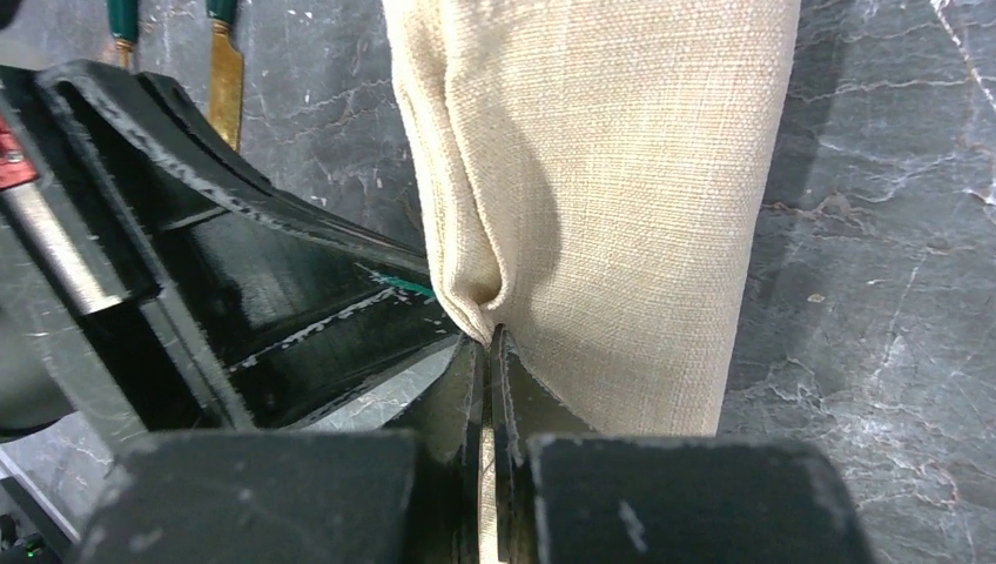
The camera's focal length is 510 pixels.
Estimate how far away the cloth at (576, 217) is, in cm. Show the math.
Physical span ≈ 8.3 cm
Endpoints: (423, 217), (755, 217)
Span in pixels = 755 − 423 = 332 px
Depth = focal length × physical span / span in pixels = 510 × 8.3 / 332 = 12.8 cm
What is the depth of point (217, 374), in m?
0.127
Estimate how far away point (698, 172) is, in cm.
12.4
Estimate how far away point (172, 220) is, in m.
0.124
